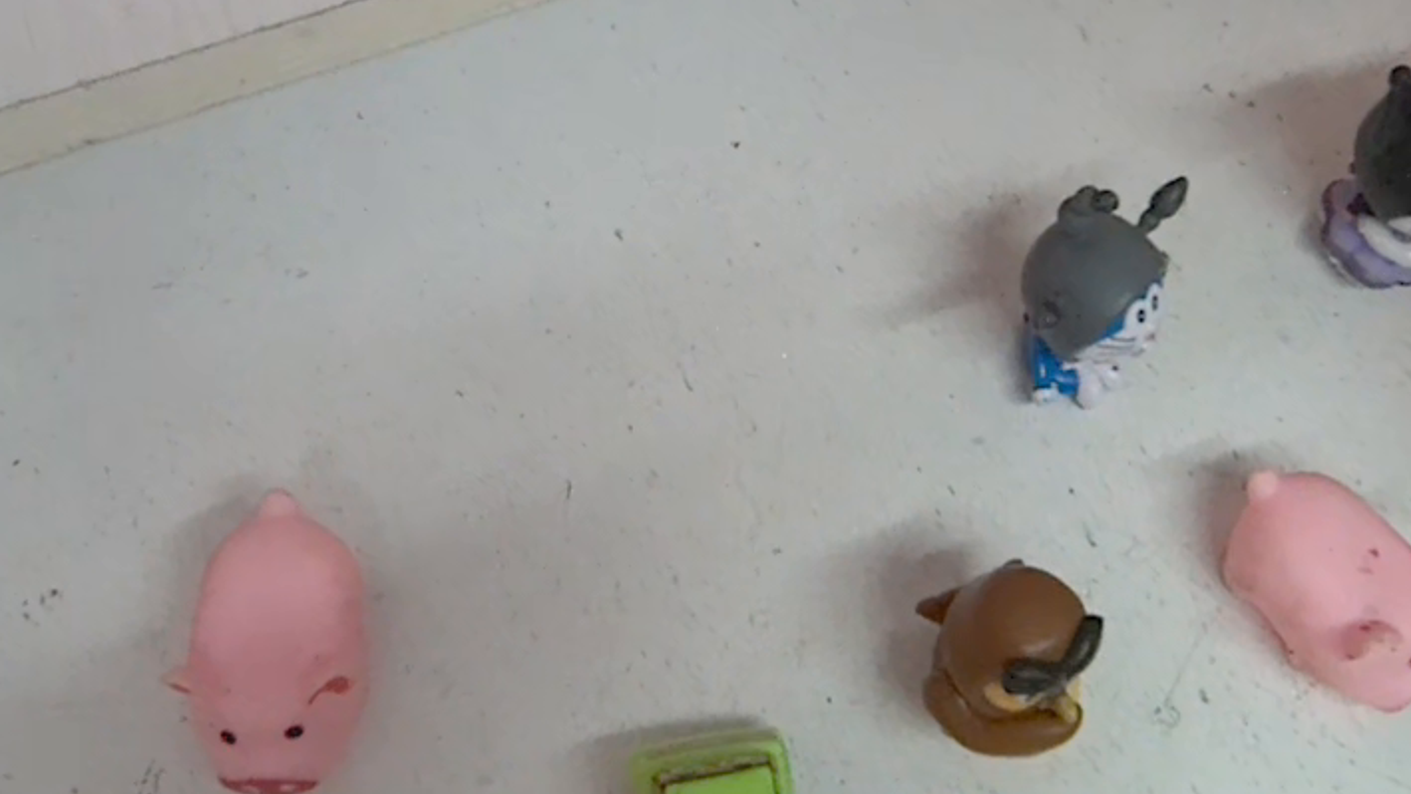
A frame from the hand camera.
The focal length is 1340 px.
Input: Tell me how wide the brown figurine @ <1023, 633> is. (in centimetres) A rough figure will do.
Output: 3 centimetres
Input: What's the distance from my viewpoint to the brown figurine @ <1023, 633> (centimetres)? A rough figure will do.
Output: 23 centimetres
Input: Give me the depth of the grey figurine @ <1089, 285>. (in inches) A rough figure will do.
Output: 10 inches
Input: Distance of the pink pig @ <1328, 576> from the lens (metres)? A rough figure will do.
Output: 0.26 metres
